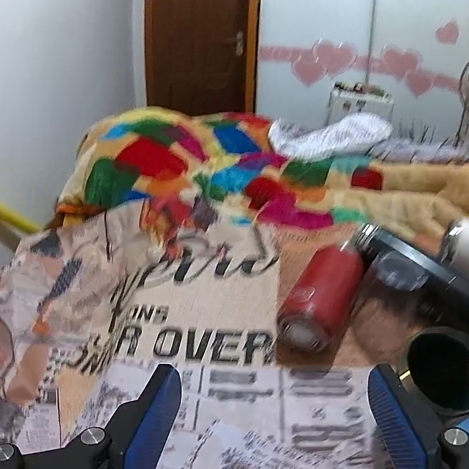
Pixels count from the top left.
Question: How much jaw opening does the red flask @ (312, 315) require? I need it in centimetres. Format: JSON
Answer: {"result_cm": 5.8}

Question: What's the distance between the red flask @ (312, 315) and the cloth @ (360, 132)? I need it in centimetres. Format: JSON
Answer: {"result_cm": 87.9}

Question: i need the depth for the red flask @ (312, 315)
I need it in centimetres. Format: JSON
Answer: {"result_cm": 28.5}

